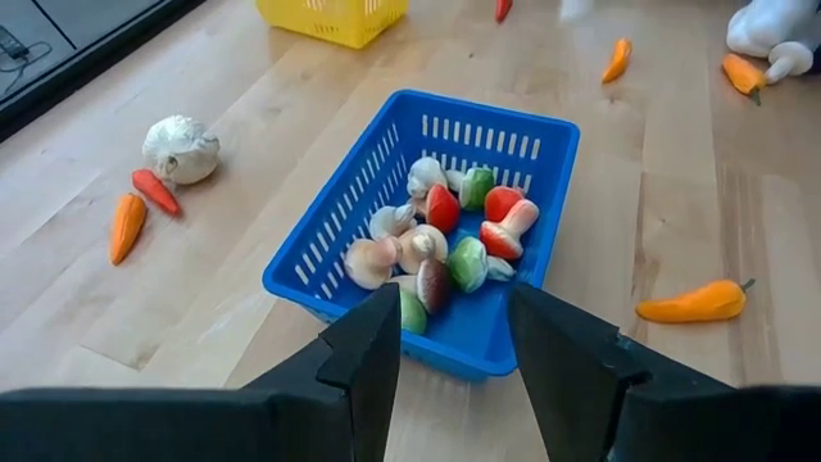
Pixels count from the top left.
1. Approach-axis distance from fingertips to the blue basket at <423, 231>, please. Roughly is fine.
Roughly 5 inches.
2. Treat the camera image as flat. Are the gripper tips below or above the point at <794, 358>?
Above.
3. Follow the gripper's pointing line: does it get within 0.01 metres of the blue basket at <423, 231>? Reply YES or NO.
NO
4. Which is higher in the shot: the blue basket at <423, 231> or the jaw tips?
The blue basket at <423, 231>.
